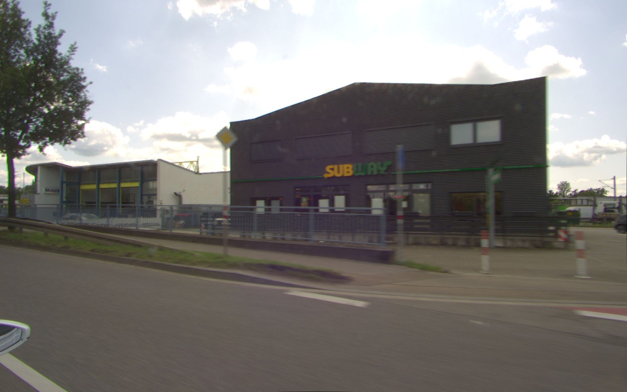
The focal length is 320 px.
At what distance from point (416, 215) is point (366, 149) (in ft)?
18.1

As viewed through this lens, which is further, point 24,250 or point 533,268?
point 24,250

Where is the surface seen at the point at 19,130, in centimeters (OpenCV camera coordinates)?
(-1182, -275, 1287)

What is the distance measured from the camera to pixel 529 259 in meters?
10.1

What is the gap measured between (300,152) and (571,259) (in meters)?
14.0

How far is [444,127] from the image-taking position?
16.5 metres

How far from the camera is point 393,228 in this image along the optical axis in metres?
14.5

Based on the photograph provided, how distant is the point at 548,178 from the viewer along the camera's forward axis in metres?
14.7

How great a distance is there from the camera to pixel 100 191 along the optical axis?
33759 mm

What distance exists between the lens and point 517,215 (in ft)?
41.1

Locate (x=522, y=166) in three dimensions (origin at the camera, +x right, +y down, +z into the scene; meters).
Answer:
(9.77, -1.58, 14.99)

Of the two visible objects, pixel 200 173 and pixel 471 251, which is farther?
pixel 200 173

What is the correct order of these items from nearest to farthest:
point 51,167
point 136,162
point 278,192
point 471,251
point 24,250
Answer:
point 24,250 < point 471,251 < point 278,192 < point 136,162 < point 51,167

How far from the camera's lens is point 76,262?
306 inches

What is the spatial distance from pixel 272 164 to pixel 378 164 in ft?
22.4

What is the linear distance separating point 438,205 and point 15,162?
19.3 meters

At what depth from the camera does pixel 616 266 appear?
28.7 ft

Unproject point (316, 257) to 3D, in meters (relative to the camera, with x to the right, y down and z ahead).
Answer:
(0.08, 1.48, 8.87)

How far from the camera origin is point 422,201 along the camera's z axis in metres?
16.9

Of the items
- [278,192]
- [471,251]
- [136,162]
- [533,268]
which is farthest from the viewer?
[136,162]

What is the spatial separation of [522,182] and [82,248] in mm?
17533

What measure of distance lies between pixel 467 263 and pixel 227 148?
7.66 meters

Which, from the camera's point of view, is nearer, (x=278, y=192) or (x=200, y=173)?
(x=278, y=192)
